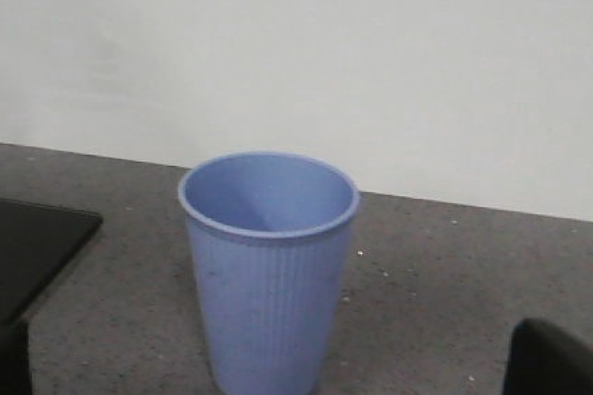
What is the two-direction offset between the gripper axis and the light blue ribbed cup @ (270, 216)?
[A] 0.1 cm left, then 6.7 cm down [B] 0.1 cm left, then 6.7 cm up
A
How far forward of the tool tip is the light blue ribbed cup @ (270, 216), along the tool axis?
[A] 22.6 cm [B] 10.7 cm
A
